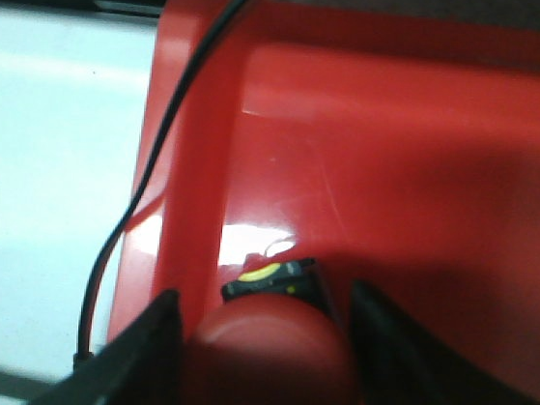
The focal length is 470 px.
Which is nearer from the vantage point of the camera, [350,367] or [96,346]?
[350,367]

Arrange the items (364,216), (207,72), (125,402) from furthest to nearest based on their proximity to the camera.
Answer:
(364,216) > (207,72) > (125,402)

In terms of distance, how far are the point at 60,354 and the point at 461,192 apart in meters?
0.159

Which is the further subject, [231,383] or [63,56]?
[63,56]

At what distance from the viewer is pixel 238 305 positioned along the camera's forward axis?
9.5 cm

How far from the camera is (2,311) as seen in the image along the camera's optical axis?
0.185 m

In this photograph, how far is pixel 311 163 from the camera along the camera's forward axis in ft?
0.568

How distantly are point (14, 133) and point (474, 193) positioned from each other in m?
0.174

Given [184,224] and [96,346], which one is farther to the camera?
[96,346]

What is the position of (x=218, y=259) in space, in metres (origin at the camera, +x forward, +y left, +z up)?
(0.174, 0.019, -0.021)

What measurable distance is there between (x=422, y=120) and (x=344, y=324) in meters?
0.102

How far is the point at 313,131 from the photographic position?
0.568 ft

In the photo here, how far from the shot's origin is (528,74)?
0.163m

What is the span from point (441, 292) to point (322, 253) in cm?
4.3

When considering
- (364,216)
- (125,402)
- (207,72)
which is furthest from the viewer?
(364,216)

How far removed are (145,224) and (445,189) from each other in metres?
0.103

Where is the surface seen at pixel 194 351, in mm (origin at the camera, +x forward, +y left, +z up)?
(84, 13, -26)

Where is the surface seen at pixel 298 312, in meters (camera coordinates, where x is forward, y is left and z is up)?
(0.093, -0.006, -0.021)

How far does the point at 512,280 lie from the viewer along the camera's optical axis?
166 mm

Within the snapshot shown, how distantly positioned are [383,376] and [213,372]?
3.6 cm

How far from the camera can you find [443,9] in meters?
0.171

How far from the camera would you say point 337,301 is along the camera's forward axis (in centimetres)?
10.2

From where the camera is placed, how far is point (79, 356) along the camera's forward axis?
6.66 inches
